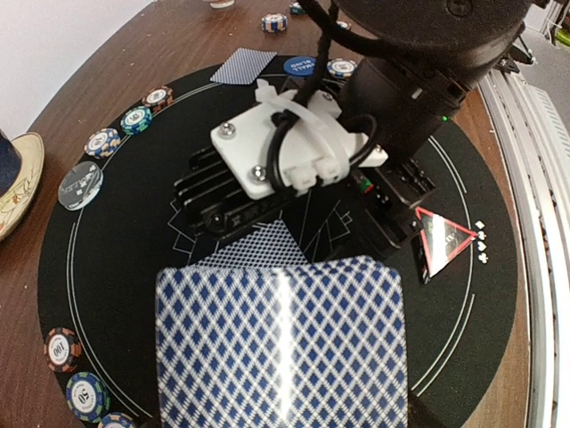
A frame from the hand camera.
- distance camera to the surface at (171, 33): 17.6 inches
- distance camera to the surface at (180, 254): 9.3 inches
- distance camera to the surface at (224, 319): 2.5 inches
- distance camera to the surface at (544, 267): 8.4 inches
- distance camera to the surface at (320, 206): 10.0 inches
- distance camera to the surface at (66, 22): 14.5 inches
